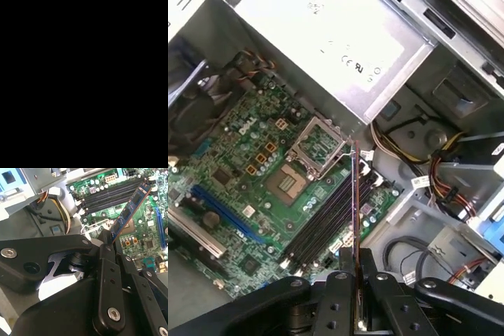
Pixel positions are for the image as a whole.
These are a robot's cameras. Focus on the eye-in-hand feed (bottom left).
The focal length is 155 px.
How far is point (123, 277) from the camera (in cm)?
10.3
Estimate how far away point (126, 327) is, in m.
0.066
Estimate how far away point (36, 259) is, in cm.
7.4
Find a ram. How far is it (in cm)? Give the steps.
Position in the image: (129, 210)
Endpoints: (112, 234), (147, 184)
Size in the image = sqrt((147 - 112)**2 + (234 - 184)**2) = 61 px
Actual size ~ 5.3 cm
Distance = focal length * actual size / size in the image = 155 * 5.3 / 61 = 13.5 cm
